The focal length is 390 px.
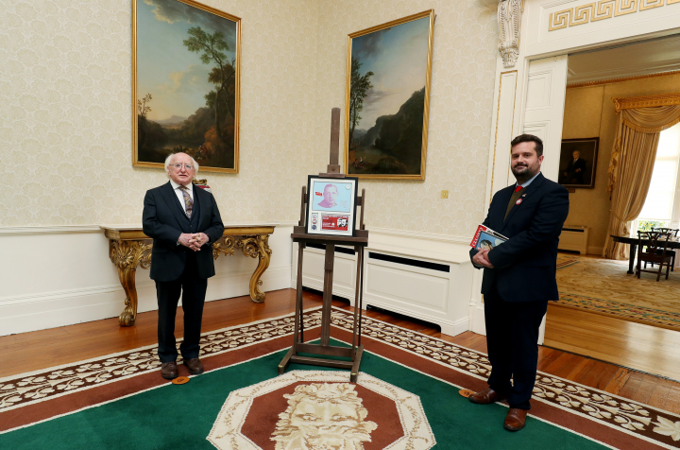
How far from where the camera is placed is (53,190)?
3787 mm

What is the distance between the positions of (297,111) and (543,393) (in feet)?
15.2

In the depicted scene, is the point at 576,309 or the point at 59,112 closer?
the point at 59,112

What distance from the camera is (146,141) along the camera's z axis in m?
4.30

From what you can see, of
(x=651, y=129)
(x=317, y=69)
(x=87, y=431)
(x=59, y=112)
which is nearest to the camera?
(x=87, y=431)

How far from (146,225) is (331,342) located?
6.33ft

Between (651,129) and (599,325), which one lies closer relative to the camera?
(599,325)

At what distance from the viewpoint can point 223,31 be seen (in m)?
4.83

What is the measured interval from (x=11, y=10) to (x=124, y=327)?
120 inches

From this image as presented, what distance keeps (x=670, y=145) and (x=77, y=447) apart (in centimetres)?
1193

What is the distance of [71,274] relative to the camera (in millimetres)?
3924

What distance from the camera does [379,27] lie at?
512 centimetres

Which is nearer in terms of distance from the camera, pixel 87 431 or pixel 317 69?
pixel 87 431

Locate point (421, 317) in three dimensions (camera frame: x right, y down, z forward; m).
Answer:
(0.89, 1.00, 4.22)

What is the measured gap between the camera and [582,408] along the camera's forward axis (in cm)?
264

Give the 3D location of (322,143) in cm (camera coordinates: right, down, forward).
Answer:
(-27, -124, 591)

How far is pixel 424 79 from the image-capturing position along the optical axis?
15.5 ft

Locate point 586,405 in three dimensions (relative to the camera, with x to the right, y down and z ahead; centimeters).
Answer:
(171, 124, 269)

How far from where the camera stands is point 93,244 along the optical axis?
4.04m

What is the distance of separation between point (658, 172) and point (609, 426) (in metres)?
9.35

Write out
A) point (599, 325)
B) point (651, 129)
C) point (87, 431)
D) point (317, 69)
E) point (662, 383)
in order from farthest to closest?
point (651, 129) → point (317, 69) → point (599, 325) → point (662, 383) → point (87, 431)

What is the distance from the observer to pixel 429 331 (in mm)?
4094

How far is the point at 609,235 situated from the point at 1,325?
37.4 feet
